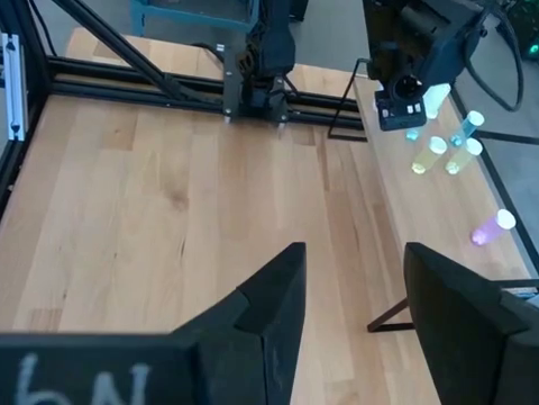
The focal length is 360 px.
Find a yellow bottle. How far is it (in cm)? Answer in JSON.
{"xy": [432, 152], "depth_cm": 51.5}
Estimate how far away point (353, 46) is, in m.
2.487
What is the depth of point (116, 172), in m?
0.573
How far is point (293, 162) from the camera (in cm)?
69.3
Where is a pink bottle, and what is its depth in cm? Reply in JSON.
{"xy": [502, 223], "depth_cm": 47.1}
